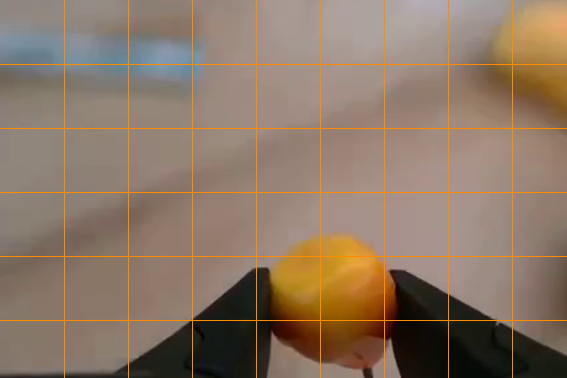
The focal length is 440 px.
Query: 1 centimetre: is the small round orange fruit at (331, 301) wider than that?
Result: Yes.
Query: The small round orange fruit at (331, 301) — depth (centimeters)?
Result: 9 centimetres.
